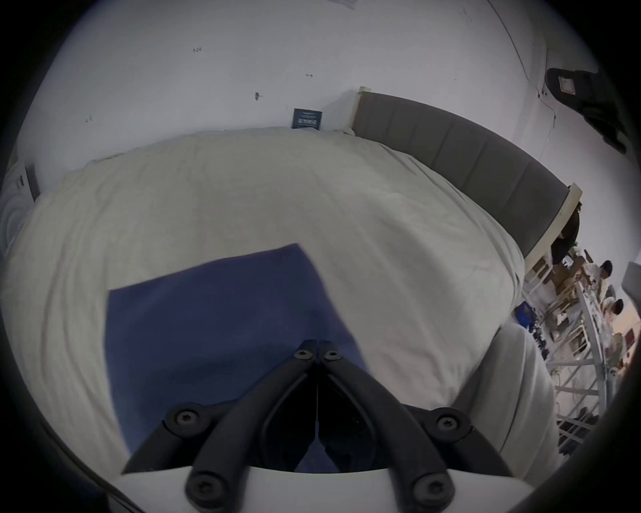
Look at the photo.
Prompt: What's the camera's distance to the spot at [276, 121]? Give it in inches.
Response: 34.0 in

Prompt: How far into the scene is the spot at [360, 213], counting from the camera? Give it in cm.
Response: 33.0 cm

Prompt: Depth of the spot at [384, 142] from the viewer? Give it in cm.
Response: 78.5 cm

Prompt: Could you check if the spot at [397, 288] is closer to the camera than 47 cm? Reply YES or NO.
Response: YES

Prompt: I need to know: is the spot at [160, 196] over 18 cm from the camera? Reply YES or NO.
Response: YES

